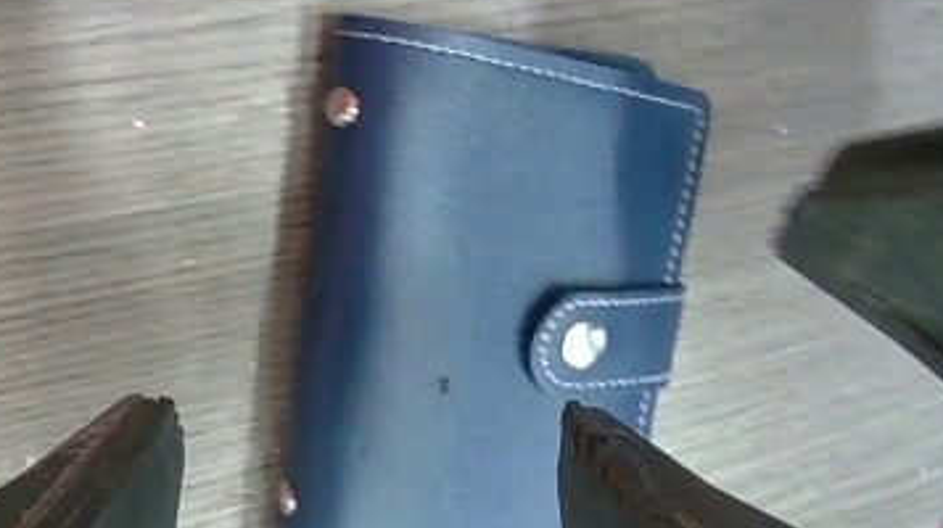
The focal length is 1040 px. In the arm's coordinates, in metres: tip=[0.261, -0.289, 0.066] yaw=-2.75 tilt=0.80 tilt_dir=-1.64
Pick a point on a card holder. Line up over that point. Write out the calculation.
Card holder: pixel (505, 186)
Spot straight below the gripper: (254, 358)
Gap right in the picture ~ 0.043 m
Gap up in the picture ~ 0.032 m
Picture right, in the arm's axes = (cos(yaw), sin(yaw)) = (cos(-2.75), sin(-2.75)) = (-0.924, -0.382)
Picture up, in the arm's axes = (-sin(yaw), cos(yaw)) = (0.382, -0.924)
Move = gap right * picture right + gap up * picture up = 0.043 * (-0.924, -0.382) + 0.032 * (0.382, -0.924) = (-0.028, -0.046) m
Goal = tip + move = (0.261, -0.289) + (-0.028, -0.046) = (0.233, -0.335) m
Distance to move = sqrt((-0.028)**2 + (-0.046)**2) = 0.054 m
Lined up to begin with (within 0.02 m)? 0.054 >= 0.02, so no
